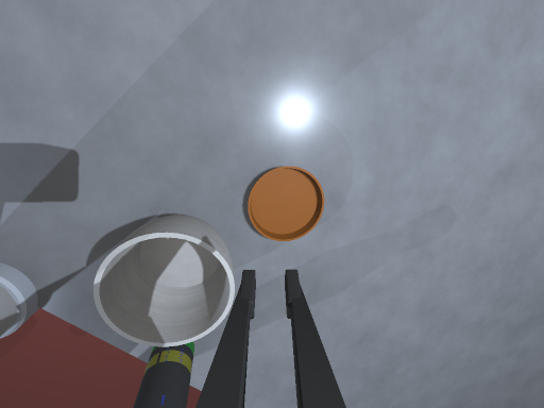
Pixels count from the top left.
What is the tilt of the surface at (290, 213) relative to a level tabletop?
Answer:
0 degrees
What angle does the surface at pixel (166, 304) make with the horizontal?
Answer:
80 degrees
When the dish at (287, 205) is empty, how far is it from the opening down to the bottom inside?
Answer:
1.2 cm
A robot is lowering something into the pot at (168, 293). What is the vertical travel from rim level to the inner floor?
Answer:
7.5 cm
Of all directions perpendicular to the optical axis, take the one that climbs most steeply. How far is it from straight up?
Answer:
70 degrees
